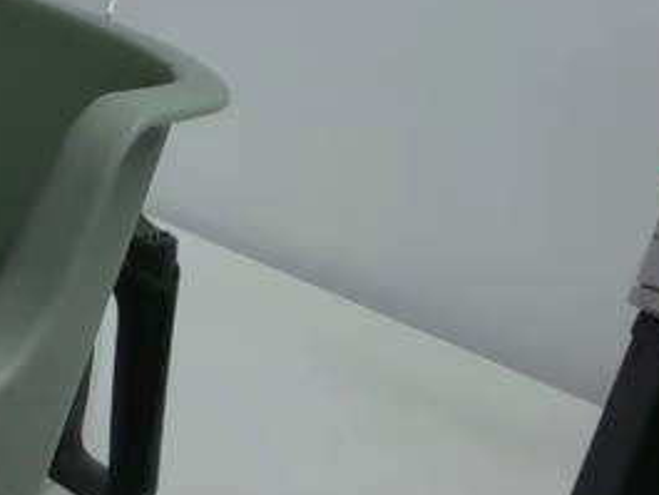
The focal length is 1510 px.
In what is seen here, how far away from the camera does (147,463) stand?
1.577 ft

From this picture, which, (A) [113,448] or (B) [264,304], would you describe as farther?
(B) [264,304]

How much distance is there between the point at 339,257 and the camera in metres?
0.899

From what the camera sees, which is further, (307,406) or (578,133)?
(578,133)

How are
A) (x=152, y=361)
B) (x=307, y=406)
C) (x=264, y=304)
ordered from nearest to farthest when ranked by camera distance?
(x=152, y=361) < (x=307, y=406) < (x=264, y=304)

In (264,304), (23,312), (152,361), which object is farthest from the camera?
(264,304)

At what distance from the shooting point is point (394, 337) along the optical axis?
33.02 inches

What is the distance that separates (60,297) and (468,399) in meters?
0.582

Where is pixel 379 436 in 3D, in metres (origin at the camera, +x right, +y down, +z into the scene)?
(0.022, 0.084, 0.684)

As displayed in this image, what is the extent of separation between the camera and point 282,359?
737 mm

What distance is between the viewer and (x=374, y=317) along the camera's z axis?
864mm

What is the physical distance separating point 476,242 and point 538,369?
0.081 metres

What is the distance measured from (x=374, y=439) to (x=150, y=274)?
241mm

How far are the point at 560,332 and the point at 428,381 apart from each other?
128 mm

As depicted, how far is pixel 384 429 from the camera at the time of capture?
0.692 meters

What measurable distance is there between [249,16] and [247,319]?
0.204 meters

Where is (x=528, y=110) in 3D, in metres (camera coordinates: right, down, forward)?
(0.111, -0.077, 0.860)

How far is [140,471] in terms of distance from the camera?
0.479m

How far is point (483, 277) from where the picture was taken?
883 millimetres

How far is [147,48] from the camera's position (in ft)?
0.912

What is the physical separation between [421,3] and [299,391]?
0.269m

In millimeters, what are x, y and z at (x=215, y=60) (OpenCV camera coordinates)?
(-68, -111, 895)
